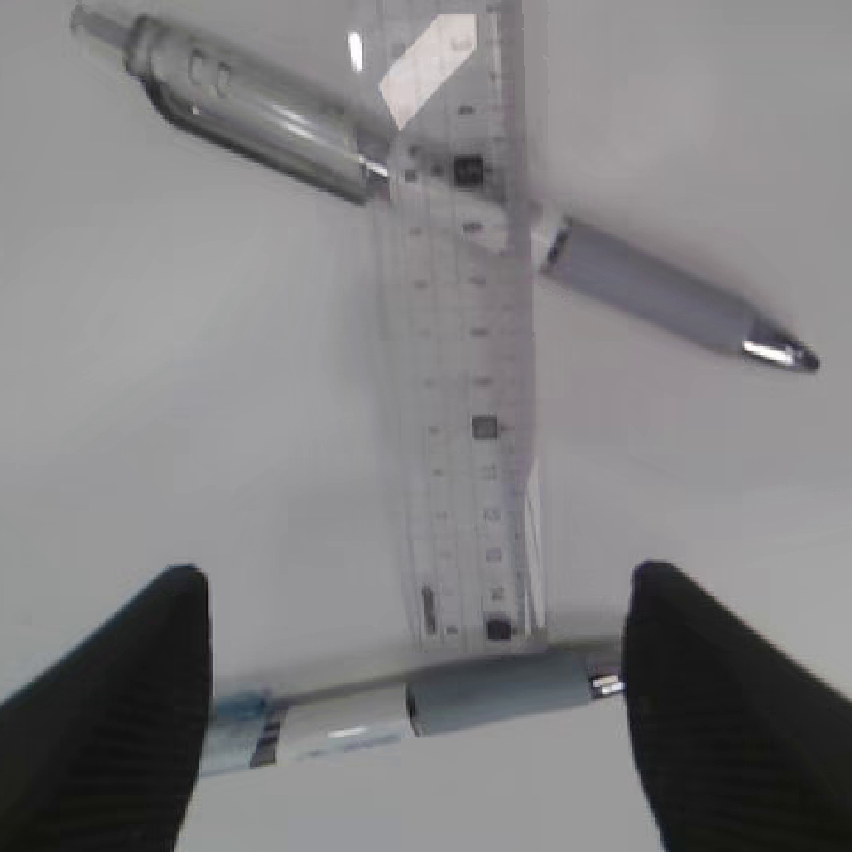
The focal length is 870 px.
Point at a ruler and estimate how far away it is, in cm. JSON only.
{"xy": [442, 63], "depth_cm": 15.0}
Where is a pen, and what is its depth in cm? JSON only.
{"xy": [217, 93], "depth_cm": 15.2}
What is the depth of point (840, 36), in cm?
14.8
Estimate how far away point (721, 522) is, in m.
0.179
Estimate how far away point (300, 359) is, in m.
0.176
